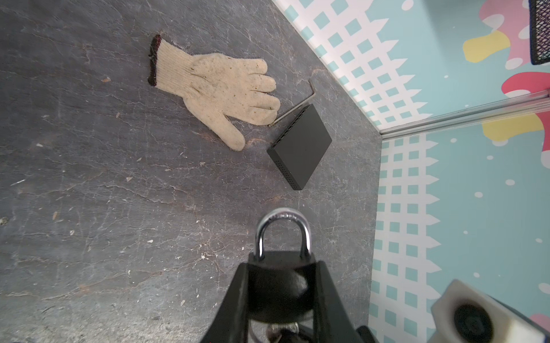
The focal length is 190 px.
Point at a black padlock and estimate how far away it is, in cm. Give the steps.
Position in the image: (281, 272)
Edge pixels: (248, 265), (315, 265)
Size in pixels = 315 - 248 = 67 px
Actual size: about 2.9 cm
Depth = focal length * actual size / size in pixels = 190 * 2.9 / 67 = 8.2 cm
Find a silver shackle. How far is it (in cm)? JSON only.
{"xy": [279, 213], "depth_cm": 8.5}
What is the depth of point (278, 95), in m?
0.402
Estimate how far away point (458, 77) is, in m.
0.511
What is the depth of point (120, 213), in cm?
22.2
